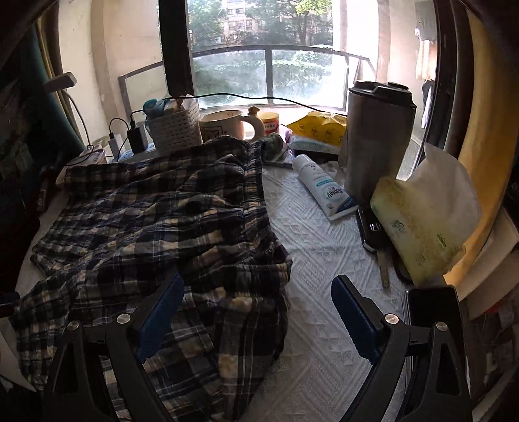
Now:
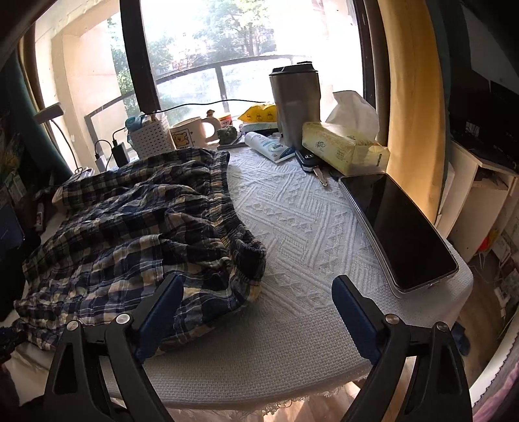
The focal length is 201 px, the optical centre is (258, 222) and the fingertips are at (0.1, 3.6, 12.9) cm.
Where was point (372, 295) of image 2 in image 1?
out of view
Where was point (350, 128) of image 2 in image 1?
[439, 214]
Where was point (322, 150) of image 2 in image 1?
[397, 234]
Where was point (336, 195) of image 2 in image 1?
[394, 306]
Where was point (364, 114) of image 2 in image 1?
[463, 204]
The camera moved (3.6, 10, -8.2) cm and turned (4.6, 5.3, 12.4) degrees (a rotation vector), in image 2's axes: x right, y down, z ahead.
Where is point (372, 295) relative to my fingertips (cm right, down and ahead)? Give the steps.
Same point in image 1: out of view, so can't triangulate
Estimated depth: about 13.6 cm
Right of the camera: about 9.3 cm
Down from the camera: about 5.9 cm
Offset = (right, down, depth) - fingertips = (9.3, 5.9, 13.6) - (0.1, 3.6, 12.9) = (9.2, 2.3, 0.7) cm
Between the fingers? no
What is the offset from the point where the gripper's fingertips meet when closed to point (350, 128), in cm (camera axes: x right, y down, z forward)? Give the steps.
Same point in image 1: (439, 214)
Lens distortion: too large to triangulate
Estimated depth: about 24.3 cm
Right of the camera: about 13.3 cm
Down from the camera: about -13.5 cm
Offset = (right, down, depth) - fingertips = (13.3, -13.5, 24.3) - (0.1, 3.6, 12.9) = (13.2, -17.1, 11.4) cm
Between the fingers? no
